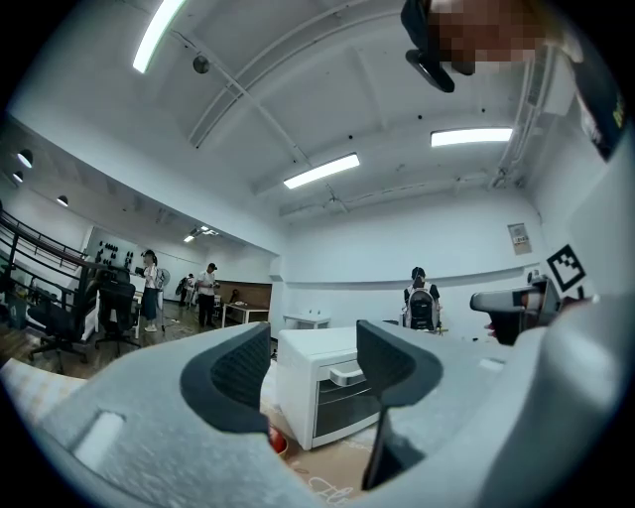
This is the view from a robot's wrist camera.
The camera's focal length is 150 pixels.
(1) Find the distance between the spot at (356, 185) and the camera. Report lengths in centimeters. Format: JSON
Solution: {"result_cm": 288.9}
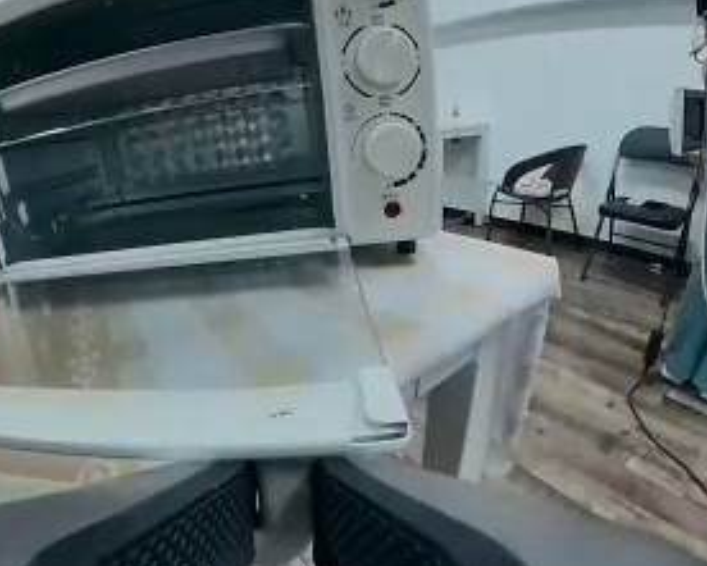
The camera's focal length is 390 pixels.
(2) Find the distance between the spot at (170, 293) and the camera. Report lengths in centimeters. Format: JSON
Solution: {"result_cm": 27.6}
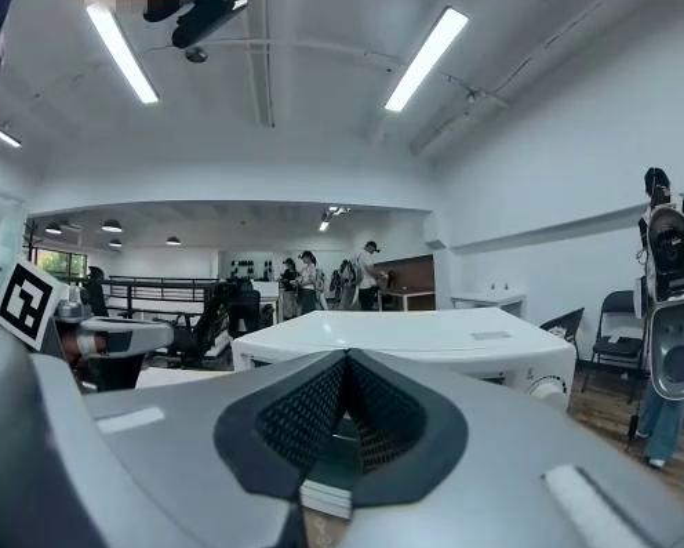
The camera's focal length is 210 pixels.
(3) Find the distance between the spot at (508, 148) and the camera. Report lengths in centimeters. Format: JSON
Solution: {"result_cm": 187.5}
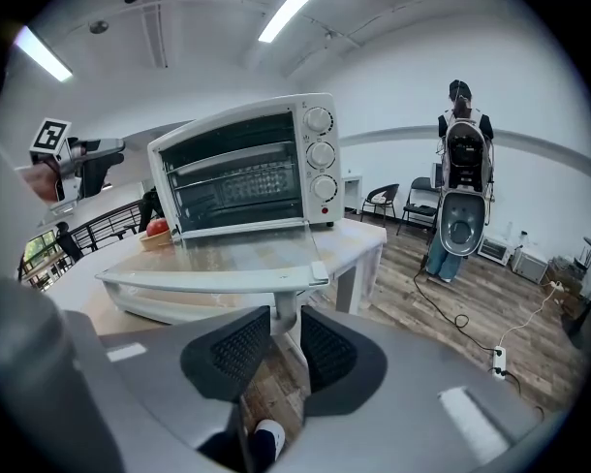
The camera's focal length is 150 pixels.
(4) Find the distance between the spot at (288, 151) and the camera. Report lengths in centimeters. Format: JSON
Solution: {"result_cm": 27.4}
